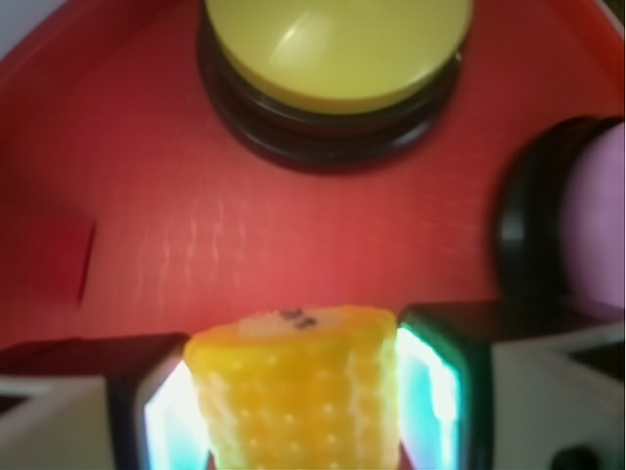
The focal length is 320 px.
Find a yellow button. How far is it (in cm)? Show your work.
Location: (323, 56)
Edge pixels: (227, 56), (451, 56)
Apparent span = 451 - 227 = 224 px
Physical span ~ 5.9 cm
Depth = focal length * physical span / apparent span = 320 * 5.9 / 224 = 8.4 cm
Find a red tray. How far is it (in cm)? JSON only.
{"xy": [211, 235], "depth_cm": 10.9}
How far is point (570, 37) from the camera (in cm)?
12.2
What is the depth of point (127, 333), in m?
0.105
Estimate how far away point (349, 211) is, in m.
0.111
